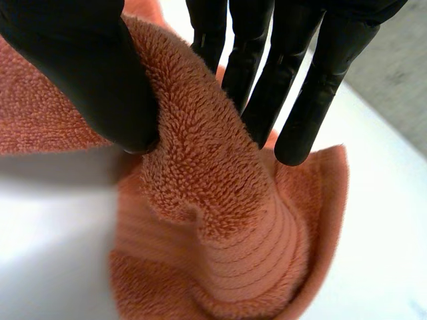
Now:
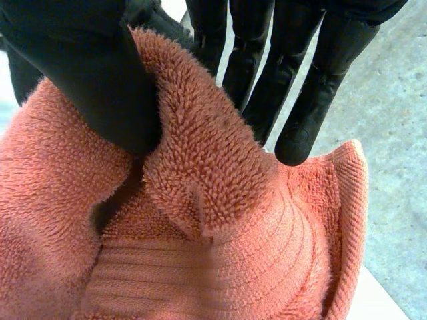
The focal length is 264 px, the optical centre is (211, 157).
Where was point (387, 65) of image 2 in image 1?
out of view
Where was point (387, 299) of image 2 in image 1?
out of view
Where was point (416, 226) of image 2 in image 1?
out of view
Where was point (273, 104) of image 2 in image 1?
on the gripper
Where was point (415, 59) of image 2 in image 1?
out of view
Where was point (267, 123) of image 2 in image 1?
on the gripper
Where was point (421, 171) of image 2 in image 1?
out of view
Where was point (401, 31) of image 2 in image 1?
out of view
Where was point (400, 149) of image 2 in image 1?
out of view
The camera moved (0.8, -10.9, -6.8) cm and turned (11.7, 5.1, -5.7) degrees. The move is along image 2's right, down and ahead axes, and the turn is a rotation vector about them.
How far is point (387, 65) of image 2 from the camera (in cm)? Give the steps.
Same point in image 1: out of view, so can't triangulate
Depth: about 55.9 cm
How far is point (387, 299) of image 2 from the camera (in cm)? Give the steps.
Same point in image 1: out of view, so can't triangulate
Depth: about 56.1 cm
